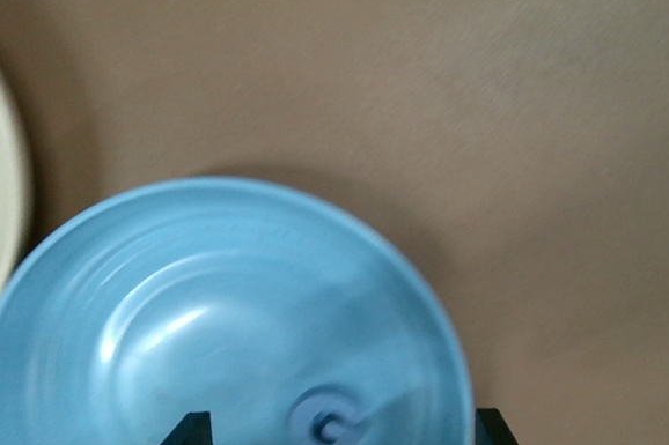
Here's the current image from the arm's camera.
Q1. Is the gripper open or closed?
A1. The gripper is open, with its two dark fingertips spread well apart.

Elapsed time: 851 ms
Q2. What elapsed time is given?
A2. 851 ms

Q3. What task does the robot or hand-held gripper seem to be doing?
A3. It seems to be reaching for or placing a small purple object on a blue dish.

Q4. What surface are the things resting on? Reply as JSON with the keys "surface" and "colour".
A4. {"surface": "plain flat surface", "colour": "brown"}

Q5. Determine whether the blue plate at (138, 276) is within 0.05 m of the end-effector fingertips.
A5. no

